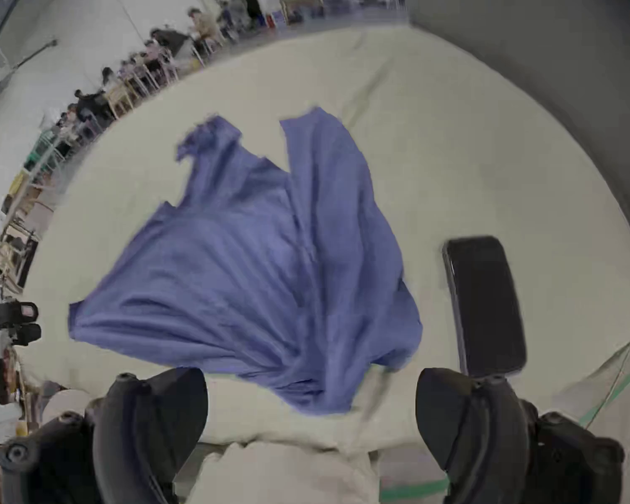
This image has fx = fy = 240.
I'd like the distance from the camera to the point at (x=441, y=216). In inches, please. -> 10.3 inches
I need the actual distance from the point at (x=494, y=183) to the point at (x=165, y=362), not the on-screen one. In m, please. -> 0.521 meters
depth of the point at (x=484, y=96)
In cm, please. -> 36.8 centimeters
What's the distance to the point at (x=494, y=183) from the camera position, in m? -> 0.266 meters
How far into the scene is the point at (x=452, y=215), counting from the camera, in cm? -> 25.9 centimeters
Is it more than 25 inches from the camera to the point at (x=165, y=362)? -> no
